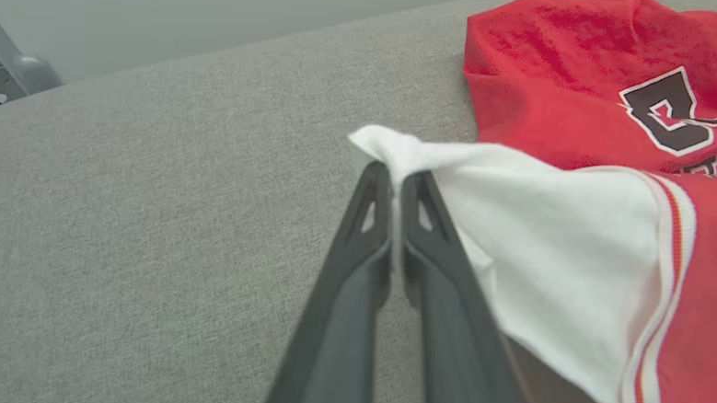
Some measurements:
1. Say which is more distant from the camera: the spot at pixel (x=187, y=38) or the spot at pixel (x=326, y=218).
the spot at pixel (x=187, y=38)
2. Next: the spot at pixel (x=617, y=293) or the spot at pixel (x=78, y=106), which is closer to the camera?
the spot at pixel (x=617, y=293)
3. Please verify whether the lens is less than 0.6 meters from the spot at pixel (x=255, y=218). Answer yes or no.
yes
4. Is the distance from the camera to the spot at pixel (x=121, y=206) greater than the distance to the spot at pixel (x=80, y=91)? Answer yes or no.
no
